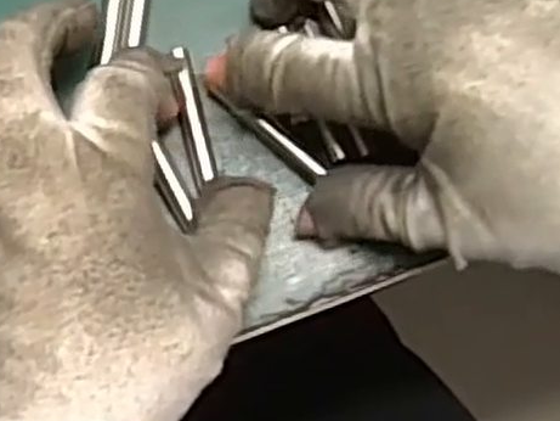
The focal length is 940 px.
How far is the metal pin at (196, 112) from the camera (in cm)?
29.8
